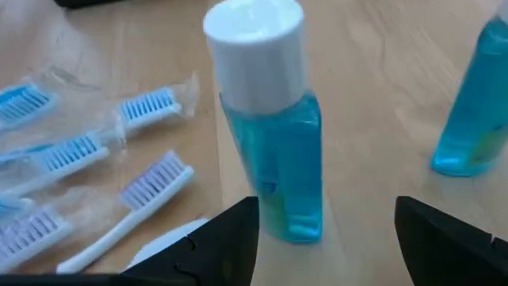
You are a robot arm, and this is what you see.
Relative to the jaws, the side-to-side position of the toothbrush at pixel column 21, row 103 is 14 centimetres left.
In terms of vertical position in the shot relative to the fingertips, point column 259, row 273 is further down.
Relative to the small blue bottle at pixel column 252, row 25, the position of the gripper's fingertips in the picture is lower.
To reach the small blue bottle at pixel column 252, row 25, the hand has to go left.
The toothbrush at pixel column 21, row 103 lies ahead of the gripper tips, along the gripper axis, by 5 centimetres.
